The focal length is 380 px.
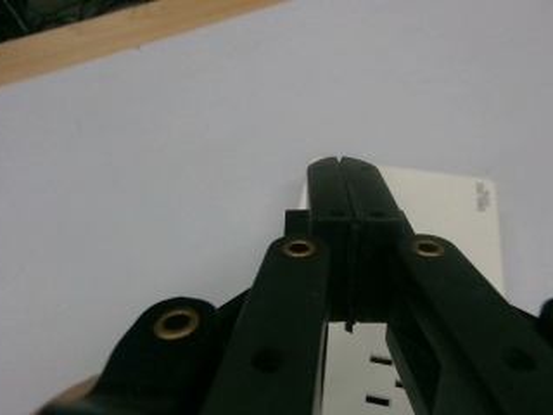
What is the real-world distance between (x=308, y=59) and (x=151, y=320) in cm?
24.2

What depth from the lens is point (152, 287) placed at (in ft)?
0.599

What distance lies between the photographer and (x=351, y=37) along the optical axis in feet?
0.907

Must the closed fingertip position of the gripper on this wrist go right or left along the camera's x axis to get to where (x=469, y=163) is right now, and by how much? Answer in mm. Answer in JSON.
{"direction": "right", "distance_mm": 86}

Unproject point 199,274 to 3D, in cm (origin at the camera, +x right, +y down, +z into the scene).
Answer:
(-3.6, 3.2, 18.3)

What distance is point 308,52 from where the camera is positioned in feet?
0.891

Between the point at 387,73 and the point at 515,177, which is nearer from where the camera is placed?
the point at 515,177

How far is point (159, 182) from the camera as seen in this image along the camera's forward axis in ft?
0.721

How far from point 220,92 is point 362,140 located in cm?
10.4

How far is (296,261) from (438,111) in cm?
19.0

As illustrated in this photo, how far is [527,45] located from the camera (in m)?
0.247

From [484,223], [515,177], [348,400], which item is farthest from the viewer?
[515,177]

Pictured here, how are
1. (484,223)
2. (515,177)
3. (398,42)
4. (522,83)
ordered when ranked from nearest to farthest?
(484,223), (515,177), (522,83), (398,42)

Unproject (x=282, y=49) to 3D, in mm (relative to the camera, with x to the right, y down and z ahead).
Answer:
(5, -117, 277)

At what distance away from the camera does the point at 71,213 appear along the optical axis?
0.215 metres

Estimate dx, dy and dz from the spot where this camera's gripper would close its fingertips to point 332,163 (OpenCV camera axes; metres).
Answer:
(-0.002, -0.017, 0.016)

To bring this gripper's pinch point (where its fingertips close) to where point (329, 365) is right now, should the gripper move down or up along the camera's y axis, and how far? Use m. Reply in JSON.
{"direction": "down", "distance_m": 0.053}

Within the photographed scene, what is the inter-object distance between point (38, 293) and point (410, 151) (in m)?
0.204

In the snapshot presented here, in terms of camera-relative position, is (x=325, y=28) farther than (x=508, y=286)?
Yes

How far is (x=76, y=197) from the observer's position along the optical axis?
8.70 inches

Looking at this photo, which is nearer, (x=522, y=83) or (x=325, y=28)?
(x=522, y=83)

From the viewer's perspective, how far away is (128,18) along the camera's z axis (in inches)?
14.38

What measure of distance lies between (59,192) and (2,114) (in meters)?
0.096

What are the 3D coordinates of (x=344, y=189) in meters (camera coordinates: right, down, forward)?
(0.019, -0.005, 0.102)

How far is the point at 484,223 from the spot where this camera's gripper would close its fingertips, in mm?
80

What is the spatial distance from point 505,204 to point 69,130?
265 mm

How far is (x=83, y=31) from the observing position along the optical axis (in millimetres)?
360
